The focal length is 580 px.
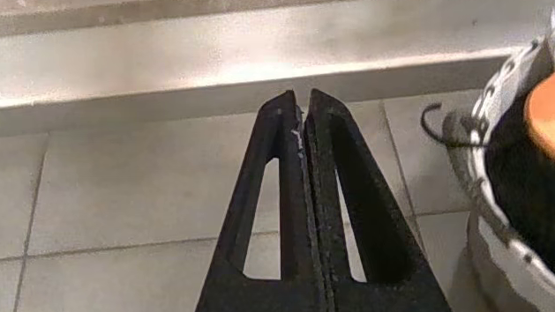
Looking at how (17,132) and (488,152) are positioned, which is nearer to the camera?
(488,152)

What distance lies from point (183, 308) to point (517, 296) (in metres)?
0.442

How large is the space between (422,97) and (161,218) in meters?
0.500

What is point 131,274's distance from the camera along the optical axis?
86.4cm

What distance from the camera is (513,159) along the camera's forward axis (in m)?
0.600

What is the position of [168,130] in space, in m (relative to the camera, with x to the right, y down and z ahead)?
(-0.193, -0.046, 1.021)

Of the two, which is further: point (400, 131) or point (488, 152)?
point (400, 131)

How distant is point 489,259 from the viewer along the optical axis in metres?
0.660

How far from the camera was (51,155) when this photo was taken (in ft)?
3.277

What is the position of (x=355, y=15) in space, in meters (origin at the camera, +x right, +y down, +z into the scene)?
(0.121, -0.220, 0.896)

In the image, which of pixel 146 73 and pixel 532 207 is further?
pixel 146 73

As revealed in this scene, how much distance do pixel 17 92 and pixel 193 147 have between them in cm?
31.1

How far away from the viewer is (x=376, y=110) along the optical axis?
102.2cm

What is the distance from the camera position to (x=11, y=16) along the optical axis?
0.801 m

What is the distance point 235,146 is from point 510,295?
0.503m

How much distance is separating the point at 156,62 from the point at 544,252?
24.76 inches

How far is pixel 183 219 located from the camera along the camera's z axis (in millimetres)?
915

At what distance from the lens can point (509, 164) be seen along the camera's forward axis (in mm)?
597

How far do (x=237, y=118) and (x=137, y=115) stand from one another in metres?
0.178

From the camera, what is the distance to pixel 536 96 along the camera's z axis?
1.758 feet

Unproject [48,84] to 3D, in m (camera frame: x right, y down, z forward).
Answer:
(-0.382, -0.121, 0.946)
